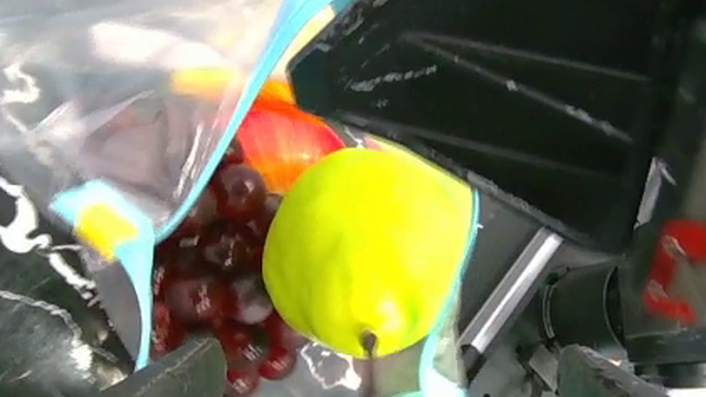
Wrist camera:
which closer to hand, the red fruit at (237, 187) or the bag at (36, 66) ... the red fruit
